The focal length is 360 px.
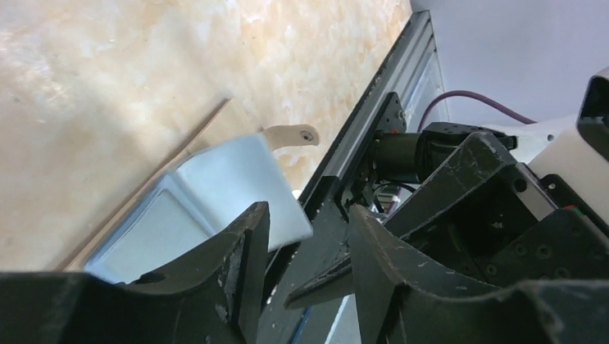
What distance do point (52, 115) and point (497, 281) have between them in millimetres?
223

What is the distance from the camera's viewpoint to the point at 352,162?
0.41m

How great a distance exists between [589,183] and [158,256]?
0.22m

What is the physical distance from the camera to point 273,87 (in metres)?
0.30

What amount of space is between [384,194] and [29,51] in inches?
15.27

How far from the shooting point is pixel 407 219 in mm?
165

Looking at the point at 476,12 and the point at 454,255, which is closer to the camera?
the point at 454,255

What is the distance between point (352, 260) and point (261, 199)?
0.15 m

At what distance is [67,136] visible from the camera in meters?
0.18

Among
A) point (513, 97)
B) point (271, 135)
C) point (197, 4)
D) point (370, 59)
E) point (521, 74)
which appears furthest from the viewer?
point (513, 97)

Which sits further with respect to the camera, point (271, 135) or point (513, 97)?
point (513, 97)

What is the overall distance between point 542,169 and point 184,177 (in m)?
0.20

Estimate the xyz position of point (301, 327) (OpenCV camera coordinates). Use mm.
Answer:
(-3, 153, 349)

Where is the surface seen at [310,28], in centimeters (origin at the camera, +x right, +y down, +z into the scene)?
(0.6, -13.7, 33.5)

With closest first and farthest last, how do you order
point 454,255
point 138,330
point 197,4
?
1. point 138,330
2. point 454,255
3. point 197,4

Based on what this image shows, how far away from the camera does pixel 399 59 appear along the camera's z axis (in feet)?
1.68

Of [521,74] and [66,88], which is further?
[521,74]

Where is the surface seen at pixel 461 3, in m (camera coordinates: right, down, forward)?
(0.254, -0.271, 0.561)

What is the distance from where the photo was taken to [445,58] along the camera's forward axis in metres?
0.64

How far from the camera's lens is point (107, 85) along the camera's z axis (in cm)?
19.1

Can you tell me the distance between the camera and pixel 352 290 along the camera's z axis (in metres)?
0.18

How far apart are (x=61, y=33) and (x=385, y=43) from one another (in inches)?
15.50

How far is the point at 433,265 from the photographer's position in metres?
0.08
